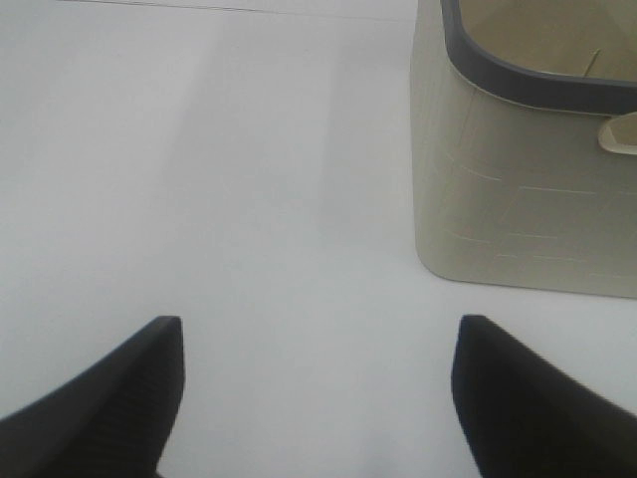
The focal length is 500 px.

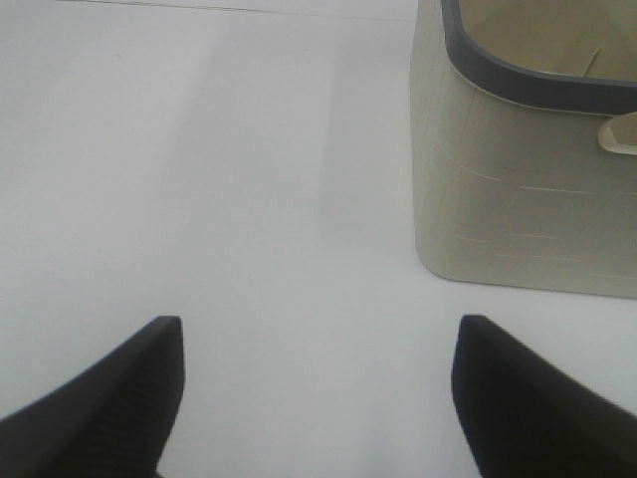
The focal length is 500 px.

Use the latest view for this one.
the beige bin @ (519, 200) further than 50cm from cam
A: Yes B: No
B

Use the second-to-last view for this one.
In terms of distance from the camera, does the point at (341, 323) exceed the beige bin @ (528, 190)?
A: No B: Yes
B

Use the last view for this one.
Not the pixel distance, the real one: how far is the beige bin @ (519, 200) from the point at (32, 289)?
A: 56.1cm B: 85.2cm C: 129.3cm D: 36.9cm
D

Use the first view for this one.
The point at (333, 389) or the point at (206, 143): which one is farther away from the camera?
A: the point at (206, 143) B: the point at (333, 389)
A

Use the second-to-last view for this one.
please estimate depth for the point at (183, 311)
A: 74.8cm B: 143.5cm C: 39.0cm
C

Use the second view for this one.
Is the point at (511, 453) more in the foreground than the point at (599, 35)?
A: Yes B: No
A

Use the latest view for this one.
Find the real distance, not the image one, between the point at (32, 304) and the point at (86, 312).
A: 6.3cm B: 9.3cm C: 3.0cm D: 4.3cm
D

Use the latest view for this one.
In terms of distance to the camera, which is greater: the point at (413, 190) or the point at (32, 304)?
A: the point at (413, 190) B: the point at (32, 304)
A

